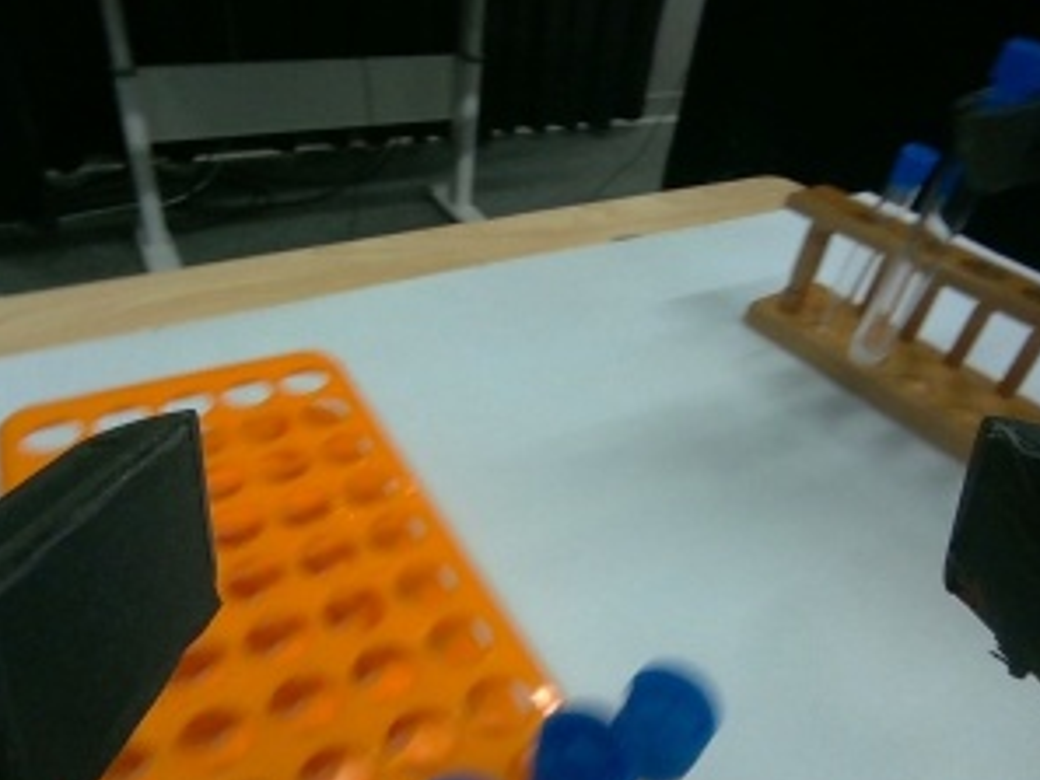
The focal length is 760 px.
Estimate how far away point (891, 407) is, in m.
0.41
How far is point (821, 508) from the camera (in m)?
0.35
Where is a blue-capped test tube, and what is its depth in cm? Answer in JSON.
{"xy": [1031, 61], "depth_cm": 22.6}
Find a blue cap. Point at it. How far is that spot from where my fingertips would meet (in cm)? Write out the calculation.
Where the fingertips would meet: pixel (572, 464), depth ≈ 11.4 cm
Blue cap: pixel (663, 725), depth ≈ 12.8 cm
Forward = object depth − fingertip depth = 12.8 − 11.4 = 1.4 cm
Right of the fingertips ≈ 1.7 cm
Down from the fingertips ≈ 4.5 cm
Distance = √(forward² + right² + down²) = √(1.4² + 1.7² + 4.5²) = 5.0 cm
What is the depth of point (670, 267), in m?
0.52
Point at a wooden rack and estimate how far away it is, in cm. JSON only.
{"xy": [922, 386], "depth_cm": 41.1}
